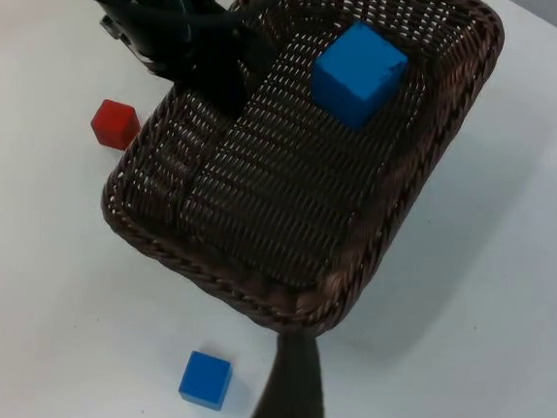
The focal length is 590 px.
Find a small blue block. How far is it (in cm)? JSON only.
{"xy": [205, 380], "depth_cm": 40.4}
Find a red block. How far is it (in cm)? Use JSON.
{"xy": [114, 122], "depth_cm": 49.8}
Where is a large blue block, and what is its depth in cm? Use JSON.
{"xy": [359, 71], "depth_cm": 46.5}
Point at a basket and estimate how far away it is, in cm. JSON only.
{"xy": [311, 156], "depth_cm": 49.4}
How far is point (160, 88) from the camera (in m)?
0.55
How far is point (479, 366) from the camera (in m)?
0.43
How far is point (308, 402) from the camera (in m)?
0.09
